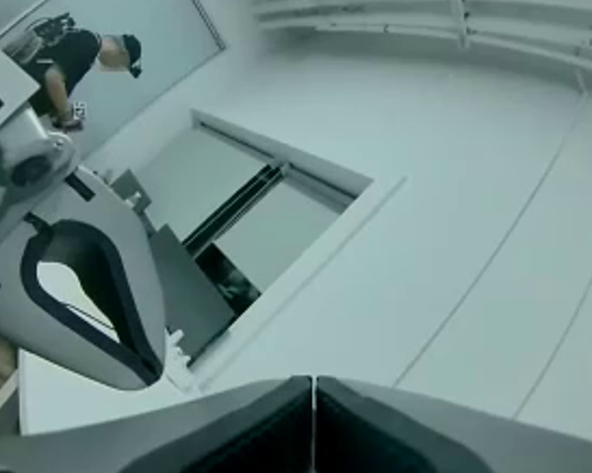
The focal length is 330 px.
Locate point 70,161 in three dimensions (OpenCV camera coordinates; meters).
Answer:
(-0.108, -0.034, 0.138)

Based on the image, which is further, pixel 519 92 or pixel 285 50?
pixel 285 50

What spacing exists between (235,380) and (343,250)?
60.4 cm

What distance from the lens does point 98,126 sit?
2.338m

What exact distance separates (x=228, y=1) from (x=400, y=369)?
3002mm

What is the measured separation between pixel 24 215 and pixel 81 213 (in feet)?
0.085

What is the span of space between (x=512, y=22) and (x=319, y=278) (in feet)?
4.940

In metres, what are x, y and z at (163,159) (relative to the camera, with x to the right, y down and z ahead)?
(-1.102, -0.626, 2.584)

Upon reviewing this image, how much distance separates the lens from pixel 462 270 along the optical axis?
38.77 inches

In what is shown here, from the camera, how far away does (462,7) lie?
1328 mm

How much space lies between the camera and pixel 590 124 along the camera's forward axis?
104.9cm

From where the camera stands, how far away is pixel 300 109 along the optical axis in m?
1.978

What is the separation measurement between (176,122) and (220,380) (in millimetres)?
2259

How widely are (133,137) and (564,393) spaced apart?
2998 millimetres

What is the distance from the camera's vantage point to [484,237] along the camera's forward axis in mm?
1012

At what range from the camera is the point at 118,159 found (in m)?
2.487

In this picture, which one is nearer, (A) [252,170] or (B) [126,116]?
(A) [252,170]

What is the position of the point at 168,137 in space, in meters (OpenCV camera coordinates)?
(-1.101, -0.831, 2.643)

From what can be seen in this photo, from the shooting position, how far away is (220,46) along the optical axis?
257.6 centimetres

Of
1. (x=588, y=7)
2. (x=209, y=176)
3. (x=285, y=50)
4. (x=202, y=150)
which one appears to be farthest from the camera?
(x=285, y=50)

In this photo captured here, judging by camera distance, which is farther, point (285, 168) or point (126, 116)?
point (126, 116)

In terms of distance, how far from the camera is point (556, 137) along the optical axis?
1.092m

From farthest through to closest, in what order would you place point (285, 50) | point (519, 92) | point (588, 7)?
point (285, 50) → point (519, 92) → point (588, 7)
